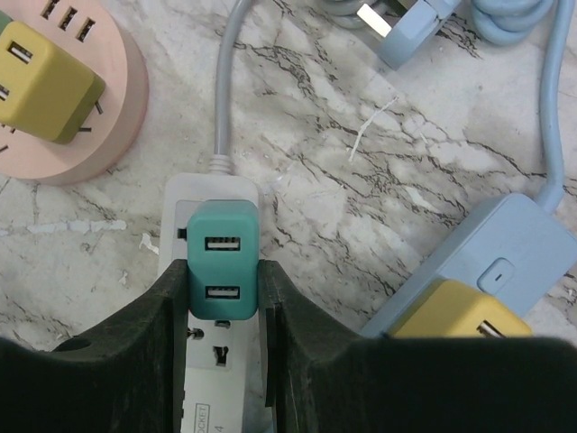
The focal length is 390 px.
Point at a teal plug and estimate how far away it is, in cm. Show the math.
Location: (224, 223)
Edges: (187, 260), (258, 260)
Span in pixels = 258 - 187 = 71 px
True span ~ 2.5 cm
Depth = focal length * true span / span in pixels = 390 * 2.5 / 71 = 13.7 cm
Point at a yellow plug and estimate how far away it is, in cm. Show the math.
Location: (35, 89)
Edges: (12, 126), (61, 48)
Span in pixels = sqrt((61 - 12)**2 + (126 - 48)**2) = 92 px
True span ~ 3.9 cm
Depth = focal length * true span / span in pixels = 390 * 3.9 / 92 = 16.5 cm
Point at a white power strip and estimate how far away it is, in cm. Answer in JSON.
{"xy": [218, 343], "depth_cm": 19.4}
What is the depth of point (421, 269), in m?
0.20
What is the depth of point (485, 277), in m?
0.18
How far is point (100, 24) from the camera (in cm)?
20.2
